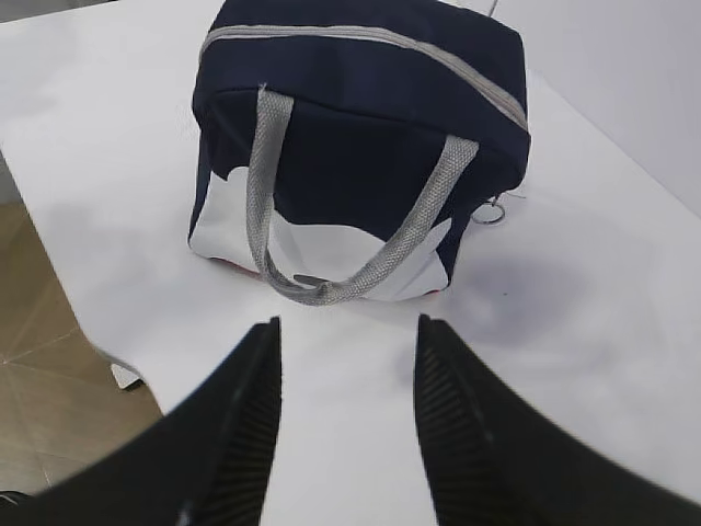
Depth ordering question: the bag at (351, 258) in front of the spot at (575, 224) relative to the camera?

yes

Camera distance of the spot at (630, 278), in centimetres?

about 53.9 centimetres

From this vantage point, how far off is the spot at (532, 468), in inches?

about 2.6 inches

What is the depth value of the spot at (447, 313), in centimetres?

about 47.8 centimetres

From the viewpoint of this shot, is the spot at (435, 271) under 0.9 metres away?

yes

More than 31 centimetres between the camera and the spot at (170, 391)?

yes

